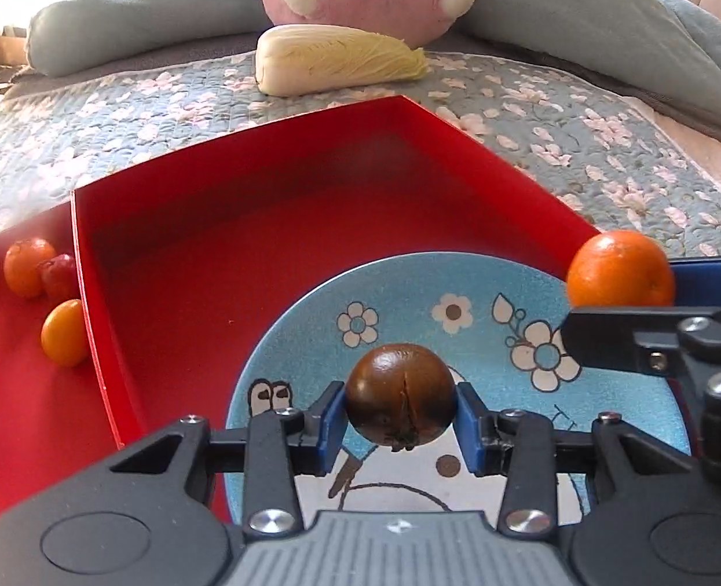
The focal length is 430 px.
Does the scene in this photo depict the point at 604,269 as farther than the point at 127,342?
No

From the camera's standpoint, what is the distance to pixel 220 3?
1.859 feet

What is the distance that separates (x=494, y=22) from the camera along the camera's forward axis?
0.621 meters

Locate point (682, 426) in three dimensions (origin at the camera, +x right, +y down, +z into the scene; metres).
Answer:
(0.150, 0.064, 0.155)

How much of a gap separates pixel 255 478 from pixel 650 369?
0.320ft

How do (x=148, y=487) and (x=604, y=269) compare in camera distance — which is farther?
(x=604, y=269)

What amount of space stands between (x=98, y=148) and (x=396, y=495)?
416 mm

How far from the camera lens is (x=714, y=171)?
1.416 feet

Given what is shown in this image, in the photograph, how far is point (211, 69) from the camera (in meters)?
0.505

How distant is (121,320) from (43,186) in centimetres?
22.8

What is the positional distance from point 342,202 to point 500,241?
0.111m

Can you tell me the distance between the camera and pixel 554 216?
22.0 cm

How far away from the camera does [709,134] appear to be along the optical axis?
1.704 feet

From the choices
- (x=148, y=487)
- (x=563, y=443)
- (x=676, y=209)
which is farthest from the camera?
(x=676, y=209)

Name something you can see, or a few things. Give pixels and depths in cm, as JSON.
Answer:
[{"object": "dark brown tomato", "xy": [399, 394], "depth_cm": 13.1}, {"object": "blue cartoon plate", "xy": [458, 309], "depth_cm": 22.6}, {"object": "mandarin", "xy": [620, 270], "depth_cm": 11.4}, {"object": "napa cabbage", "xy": [337, 59], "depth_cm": 42.3}]

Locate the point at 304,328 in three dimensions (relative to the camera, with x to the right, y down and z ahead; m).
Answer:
(-0.026, 0.016, 0.197)

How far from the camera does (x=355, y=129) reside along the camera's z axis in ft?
0.947

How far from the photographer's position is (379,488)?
17.0 cm
